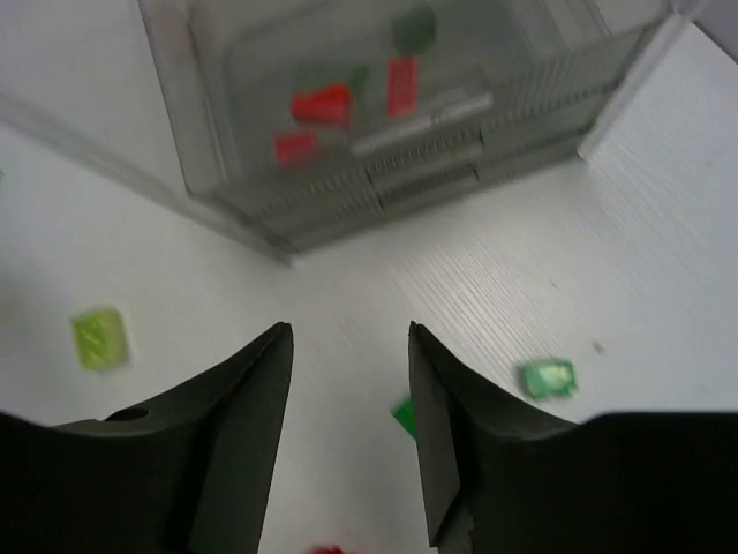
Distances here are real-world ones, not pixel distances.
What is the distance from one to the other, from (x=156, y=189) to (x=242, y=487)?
389 mm

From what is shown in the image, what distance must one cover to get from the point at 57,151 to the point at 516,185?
0.442 m

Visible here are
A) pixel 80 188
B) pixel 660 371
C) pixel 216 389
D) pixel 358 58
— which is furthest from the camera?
pixel 80 188

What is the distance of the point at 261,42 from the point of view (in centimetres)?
38.9

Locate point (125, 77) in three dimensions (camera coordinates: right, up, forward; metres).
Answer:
(-0.243, 0.205, 0.445)

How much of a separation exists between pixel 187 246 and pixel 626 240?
362mm

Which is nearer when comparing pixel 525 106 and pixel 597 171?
pixel 525 106

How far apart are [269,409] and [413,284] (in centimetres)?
25.2

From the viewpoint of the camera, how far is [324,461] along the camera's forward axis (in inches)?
13.89

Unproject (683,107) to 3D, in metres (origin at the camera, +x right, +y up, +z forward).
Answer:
(0.239, 0.134, 0.340)

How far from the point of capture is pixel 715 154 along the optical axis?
1.085 feet

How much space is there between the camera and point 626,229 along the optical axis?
335 mm

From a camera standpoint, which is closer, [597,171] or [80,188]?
[597,171]

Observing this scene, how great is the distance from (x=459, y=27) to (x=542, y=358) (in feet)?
0.908

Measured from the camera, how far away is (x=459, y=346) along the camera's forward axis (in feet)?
1.136

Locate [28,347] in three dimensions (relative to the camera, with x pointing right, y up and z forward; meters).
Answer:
(-0.321, -0.060, 0.420)

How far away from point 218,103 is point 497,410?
1.213ft

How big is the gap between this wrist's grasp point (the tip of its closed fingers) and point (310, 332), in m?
0.226

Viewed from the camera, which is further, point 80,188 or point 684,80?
point 80,188

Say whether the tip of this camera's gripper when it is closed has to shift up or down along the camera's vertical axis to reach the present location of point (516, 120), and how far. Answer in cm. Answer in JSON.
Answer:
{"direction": "up", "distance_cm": 10.9}

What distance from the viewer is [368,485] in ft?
1.128

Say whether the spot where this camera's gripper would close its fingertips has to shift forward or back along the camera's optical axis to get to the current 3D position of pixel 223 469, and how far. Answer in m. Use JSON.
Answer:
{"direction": "back", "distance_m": 0.067}

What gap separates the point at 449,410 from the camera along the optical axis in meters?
0.082

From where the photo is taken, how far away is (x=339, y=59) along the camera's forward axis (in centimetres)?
39.2

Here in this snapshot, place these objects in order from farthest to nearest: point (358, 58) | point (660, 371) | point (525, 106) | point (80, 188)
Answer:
point (80, 188), point (358, 58), point (660, 371), point (525, 106)

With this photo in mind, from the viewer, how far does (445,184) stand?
321 mm

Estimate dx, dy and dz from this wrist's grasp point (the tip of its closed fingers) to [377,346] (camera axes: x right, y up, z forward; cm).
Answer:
(1.3, -3.3, 20.9)
